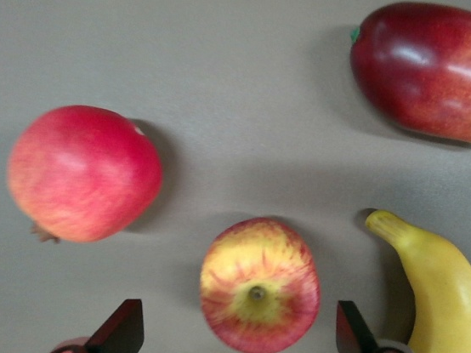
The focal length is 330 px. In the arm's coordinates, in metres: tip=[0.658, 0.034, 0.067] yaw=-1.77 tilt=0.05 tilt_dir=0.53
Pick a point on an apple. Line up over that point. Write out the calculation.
Apple: at (258, 284)
Spot straight below the gripper: (241, 312)
Offset right in the image ~ 0.009 m
Offset up in the image ~ 0.014 m
Image right, in the arm's axes = (cos(yaw), sin(yaw)) = (cos(-1.77), sin(-1.77)) = (-0.198, -0.980)
Image up, in the arm's axes = (-sin(yaw), cos(yaw)) = (0.980, -0.198)
Move = offset right * image right + offset up * image up = 0.009 * (-0.198, -0.980) + 0.014 * (0.980, -0.198) = (0.012, -0.012) m
Target = tip + move = (0.658, 0.034) + (0.012, -0.012) = (0.670, 0.022) m
Length of the move = sqrt(0.012**2 + (-0.012)**2) = 0.017 m
Lined up to begin with (within 0.02 m)? 0.017 < 0.02, so yes
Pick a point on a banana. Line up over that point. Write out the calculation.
Banana: at (445, 296)
Spot straight below the gripper: (241, 312)
Offset right in the image ~ 0.121 m
Offset up in the image ~ -0.004 m
Image right, in the arm's axes = (cos(yaw), sin(yaw)) = (cos(-1.77), sin(-1.77)) = (-0.198, -0.980)
Image up, in the arm's axes = (-sin(yaw), cos(yaw)) = (0.980, -0.198)
Move = offset right * image right + offset up * image up = 0.121 * (-0.198, -0.980) + (-0.004) * (0.980, -0.198) = (-0.028, -0.118) m
Target = tip + move = (0.658, 0.034) + (-0.028, -0.118) = (0.630, -0.084) m
Length of the move = sqrt((-0.028)**2 + (-0.118)**2) = 0.121 m
Lined up to begin with (within 0.02 m)? 0.121 >= 0.02, so no
